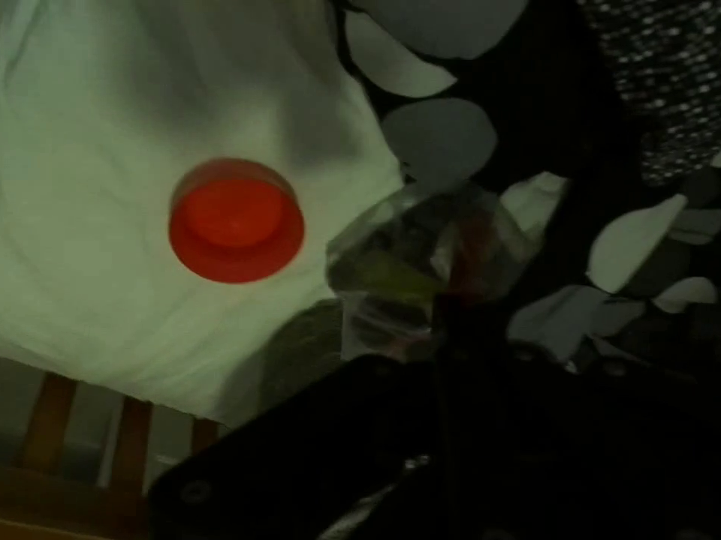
Q: How much distance separates the camera from the surface at (217, 173)?
A: 49.1 centimetres
Q: What's the depth of the surface at (716, 285) in this frame?
A: 70.3 centimetres
Q: Now determine: the surface at (146, 40) or the surface at (660, 135), which is farther from the camera?
A: the surface at (146, 40)
